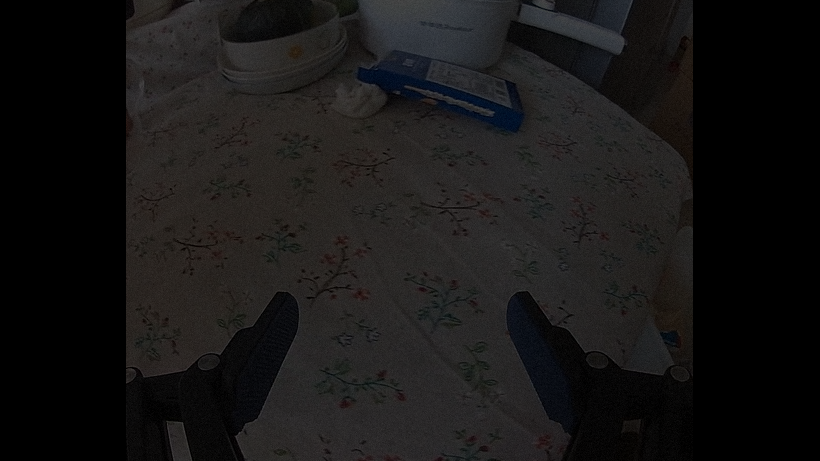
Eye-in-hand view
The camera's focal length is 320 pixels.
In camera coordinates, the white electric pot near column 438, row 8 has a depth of 0.295 m.
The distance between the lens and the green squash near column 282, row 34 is 0.288 m.
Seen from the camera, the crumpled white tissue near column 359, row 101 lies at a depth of 0.296 m.
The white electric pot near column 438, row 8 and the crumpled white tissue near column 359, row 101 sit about 0.148 m from each other.
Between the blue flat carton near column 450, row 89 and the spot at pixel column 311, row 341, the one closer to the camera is the spot at pixel column 311, row 341.
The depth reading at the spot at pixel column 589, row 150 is 0.327 m.
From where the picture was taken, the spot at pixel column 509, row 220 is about 0.257 m away.
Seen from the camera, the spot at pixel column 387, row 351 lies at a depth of 0.191 m.
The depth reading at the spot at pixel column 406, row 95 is 0.305 m.
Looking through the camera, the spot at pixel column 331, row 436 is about 0.156 m away.
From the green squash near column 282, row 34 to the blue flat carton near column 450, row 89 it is 0.200 m.
